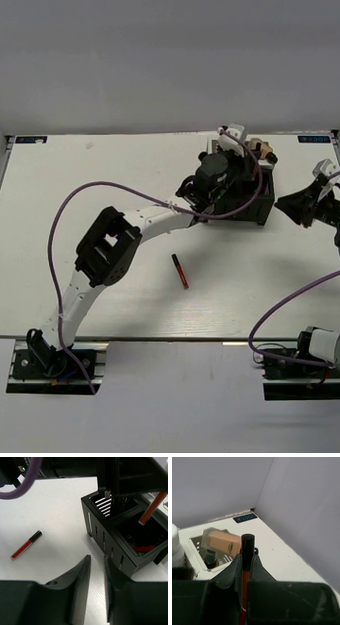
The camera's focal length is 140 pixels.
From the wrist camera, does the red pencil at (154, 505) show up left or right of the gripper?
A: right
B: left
A: right
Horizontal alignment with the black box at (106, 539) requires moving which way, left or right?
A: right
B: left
A: right
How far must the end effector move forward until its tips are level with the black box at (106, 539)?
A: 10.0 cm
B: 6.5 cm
A: 10.0 cm
